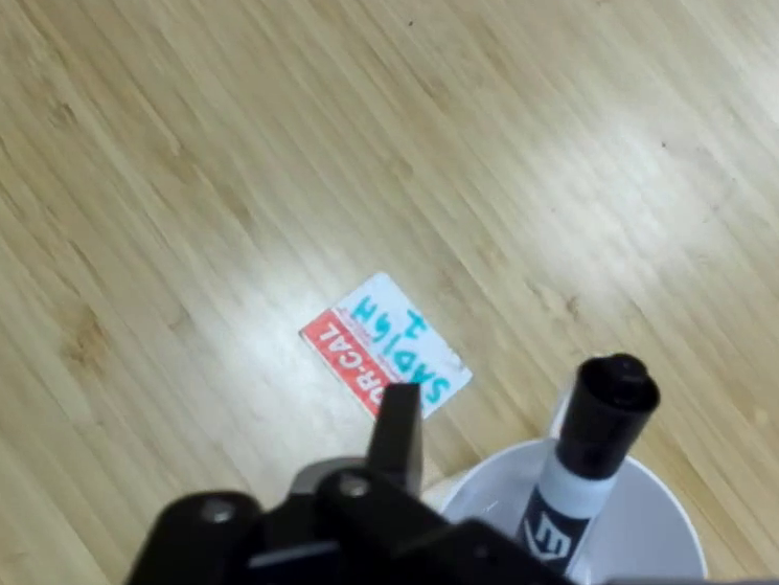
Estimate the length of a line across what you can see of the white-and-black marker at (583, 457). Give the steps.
Physical span ~ 1.5 cm
Opposite edges: (555, 442), (616, 475)
Span in pixels = sqrt((616 - 555)**2 + (475 - 442)**2) = 69 px
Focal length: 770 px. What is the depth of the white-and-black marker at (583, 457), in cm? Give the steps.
Distance = focal length * physical span / span in pixels = 770 * 1.5 / 69 = 16.7 cm
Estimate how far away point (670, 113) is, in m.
0.315
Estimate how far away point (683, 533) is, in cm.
18.3
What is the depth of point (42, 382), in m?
0.235
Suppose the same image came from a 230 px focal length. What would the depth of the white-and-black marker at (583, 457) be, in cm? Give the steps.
Distance = focal length * physical span / span in pixels = 230 * 1.5 / 69 = 5.0 cm
